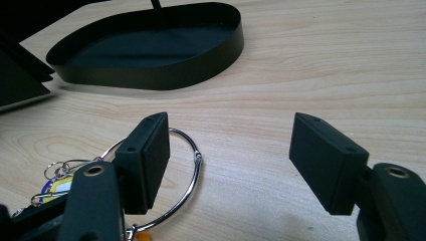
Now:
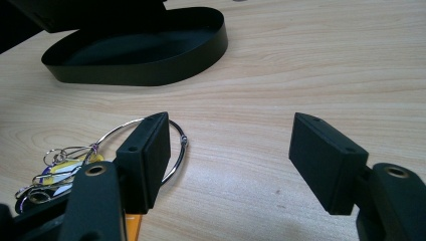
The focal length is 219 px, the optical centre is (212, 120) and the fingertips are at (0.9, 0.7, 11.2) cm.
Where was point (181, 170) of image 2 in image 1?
[194, 193]
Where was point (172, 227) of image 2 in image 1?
out of view
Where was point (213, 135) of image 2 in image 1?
[230, 151]
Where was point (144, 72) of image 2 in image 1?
[153, 76]
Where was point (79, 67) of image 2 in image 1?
[84, 68]
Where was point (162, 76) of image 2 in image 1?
[173, 80]
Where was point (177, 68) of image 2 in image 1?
[189, 72]
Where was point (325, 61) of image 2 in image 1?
[356, 67]
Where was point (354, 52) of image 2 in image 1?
[390, 57]
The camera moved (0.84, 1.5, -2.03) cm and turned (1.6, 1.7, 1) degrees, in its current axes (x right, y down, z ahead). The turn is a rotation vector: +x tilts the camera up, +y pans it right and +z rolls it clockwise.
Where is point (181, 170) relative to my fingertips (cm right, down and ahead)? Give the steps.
Match in image 1: (194, 193)
Lens distortion: small
Without the rotation = (194, 193) rotated by (-1.6, -1.7, -1) degrees = (189, 200)
Parallax in y = 200 - 170 = 30 px
Pixels from centre = 200 - 120 = 80 px
Depth = (focal length * move down - pixels from centre * move ahead) / parallax = (219 * 1.5 - 80 * (-2.03)) / 30 = (328.5 - (-162.4)) / 30 = 490.9 / 30 = 16.4 cm
Right of the camera = (x - centre x) * depth / focal length = (181 - 212) * 16.4 / 219 = -2.3 cm
Down from the camera = (y - centre y) * depth / focal length = (170 - 120) * 16.4 / 219 = 3.7 cm
From the fingertips = (right, down, depth) - fingertips = (-2.3, 3.7, 16.4) - (0.9, 0.7, 11.2) = (-3.2, 3.0, 5.2) cm
Between the fingers? no
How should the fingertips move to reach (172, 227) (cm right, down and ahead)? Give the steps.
Match in image 1: out of view, so can't triangulate
Depth by eye ≈ 13.1 cm
Right of the camera = (x - centre x) * depth / focal length = (172 - 212) * 13.1 / 219 = -2.4 cm
Down from the camera = (y - centre y) * depth / focal length = (227 - 120) * 13.1 / 219 = 6.4 cm
From the fingertips = (right, down, depth) - fingertips = (-2.4, 6.4, 13.1) - (0.9, 0.7, 11.2) = (-3.3, 5.7, 1.9) cm
Between the fingers? no
